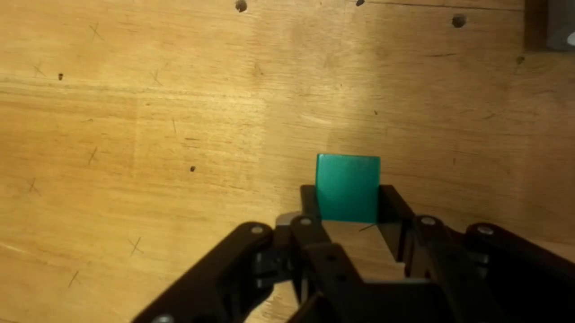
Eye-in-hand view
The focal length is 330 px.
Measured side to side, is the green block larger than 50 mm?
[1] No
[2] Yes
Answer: 1
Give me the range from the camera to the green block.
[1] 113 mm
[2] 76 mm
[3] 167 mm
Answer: 3
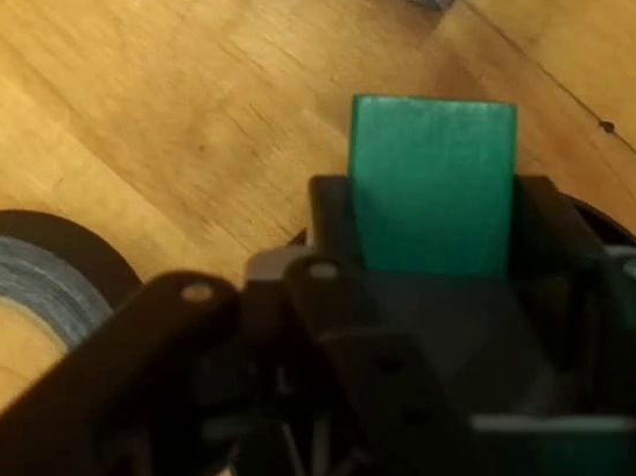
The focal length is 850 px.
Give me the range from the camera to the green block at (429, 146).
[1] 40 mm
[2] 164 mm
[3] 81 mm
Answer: 2
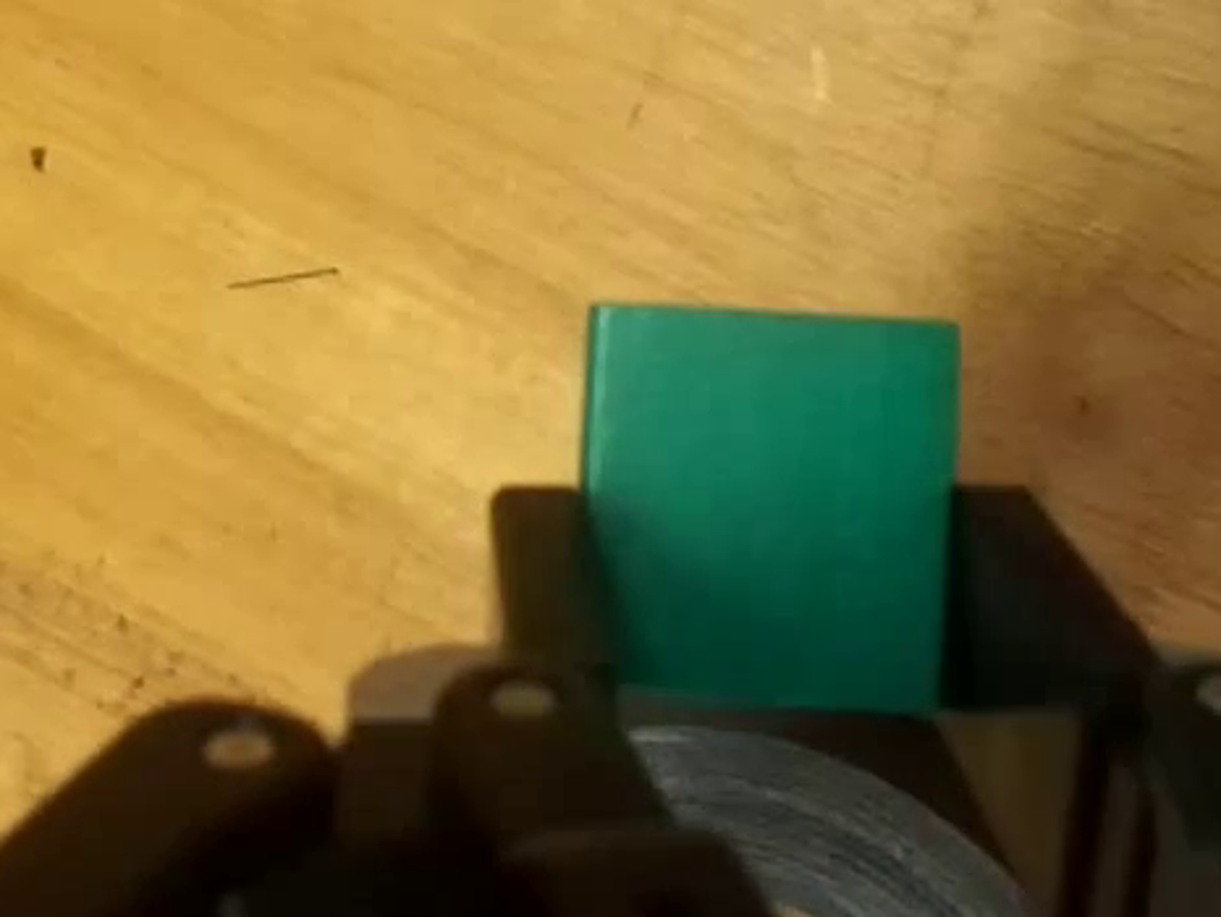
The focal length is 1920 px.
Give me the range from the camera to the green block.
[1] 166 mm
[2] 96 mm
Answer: 1
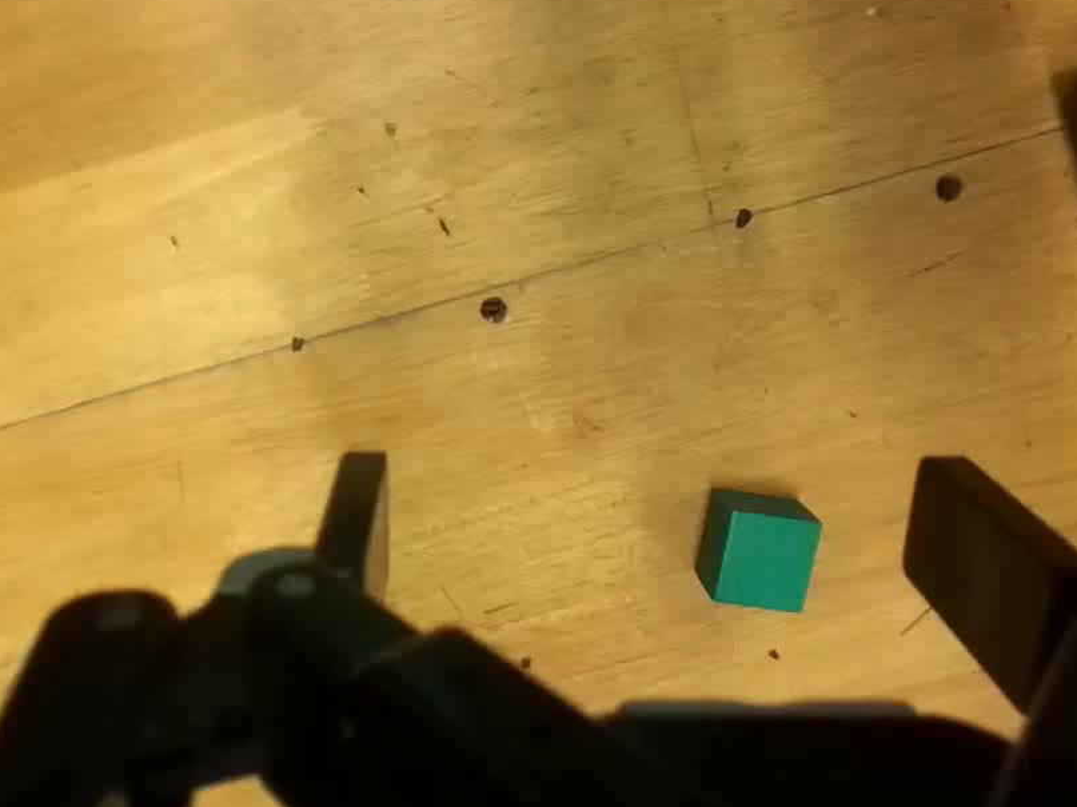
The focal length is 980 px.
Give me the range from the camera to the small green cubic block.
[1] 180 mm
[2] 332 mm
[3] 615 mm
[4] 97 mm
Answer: 2
